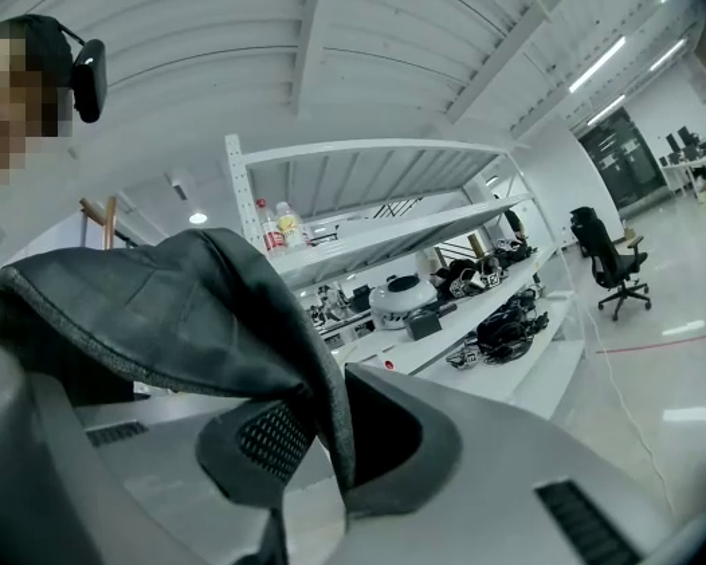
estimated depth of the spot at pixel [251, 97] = 886mm
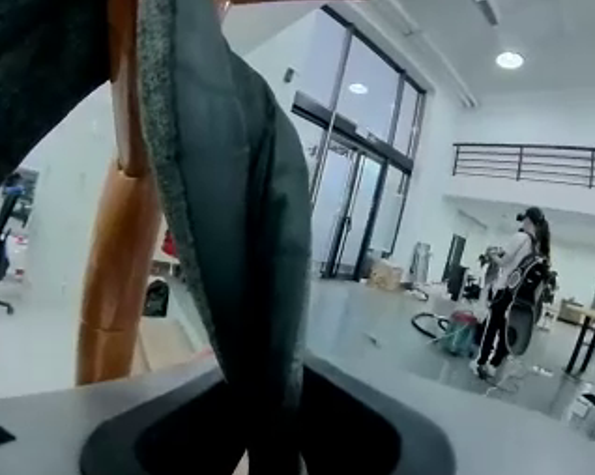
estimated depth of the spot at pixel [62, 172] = 1947mm
